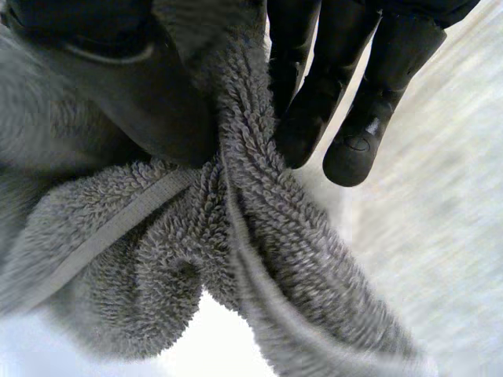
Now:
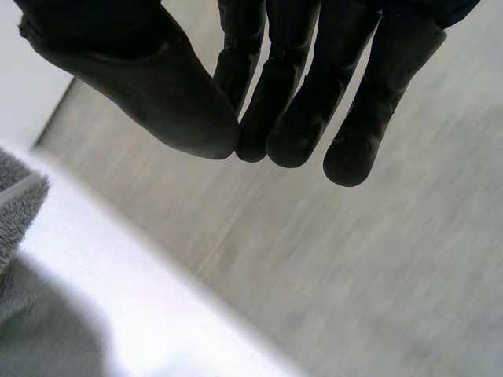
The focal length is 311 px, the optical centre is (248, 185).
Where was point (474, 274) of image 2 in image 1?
out of view
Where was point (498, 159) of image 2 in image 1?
out of view
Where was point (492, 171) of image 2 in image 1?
out of view
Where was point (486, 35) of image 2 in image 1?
out of view
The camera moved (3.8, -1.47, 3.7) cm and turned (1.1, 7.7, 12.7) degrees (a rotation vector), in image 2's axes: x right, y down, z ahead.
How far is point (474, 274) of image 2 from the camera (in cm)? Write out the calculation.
In image 1: out of view, so can't triangulate
Estimated depth ≈ 49.2 cm
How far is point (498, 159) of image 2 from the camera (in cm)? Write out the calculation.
In image 1: out of view, so can't triangulate
Estimated depth ≈ 50.2 cm
